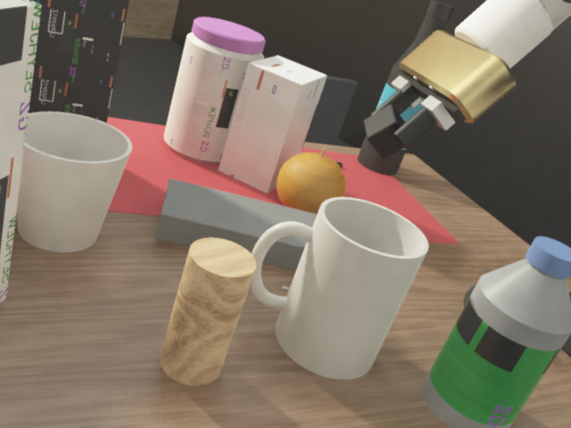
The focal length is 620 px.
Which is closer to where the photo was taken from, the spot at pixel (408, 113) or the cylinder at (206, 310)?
That would be the cylinder at (206, 310).
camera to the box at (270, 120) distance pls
About 66.8 centimeters.
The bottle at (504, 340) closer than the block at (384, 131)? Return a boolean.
true
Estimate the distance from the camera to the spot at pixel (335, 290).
I'd estimate 42.6 centimeters.
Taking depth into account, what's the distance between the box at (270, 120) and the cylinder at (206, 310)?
approx 33.3 centimeters
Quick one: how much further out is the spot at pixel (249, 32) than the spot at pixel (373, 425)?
The gap is 27.4 centimeters.
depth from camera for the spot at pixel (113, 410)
36.7 centimeters, roughly.
